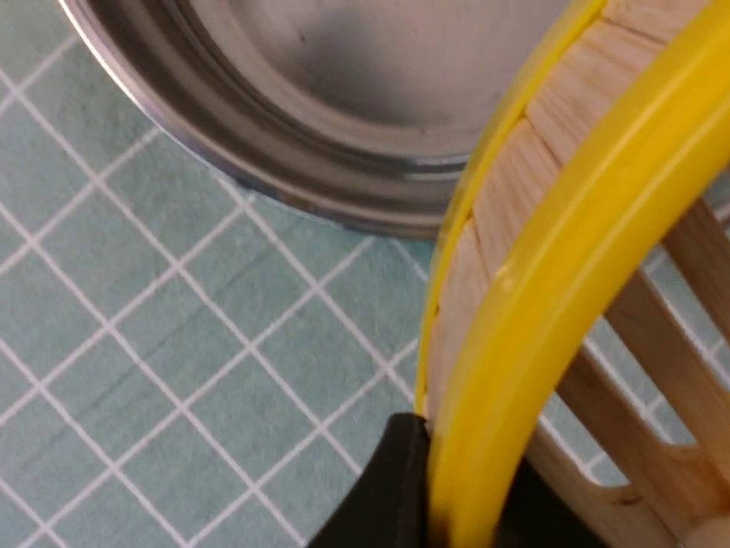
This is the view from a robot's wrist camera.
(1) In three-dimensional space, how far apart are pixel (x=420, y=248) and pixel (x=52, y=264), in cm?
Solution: Roughly 14 centimeters.
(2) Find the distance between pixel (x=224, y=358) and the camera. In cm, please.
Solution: Roughly 28 centimeters.
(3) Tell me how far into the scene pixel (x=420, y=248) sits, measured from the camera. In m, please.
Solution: Roughly 0.28 meters.
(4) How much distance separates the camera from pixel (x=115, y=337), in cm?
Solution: Roughly 27 centimeters.
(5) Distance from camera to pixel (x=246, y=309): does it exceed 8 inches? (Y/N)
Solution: Y.
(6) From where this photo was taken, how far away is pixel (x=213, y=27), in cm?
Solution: Roughly 26 centimeters.
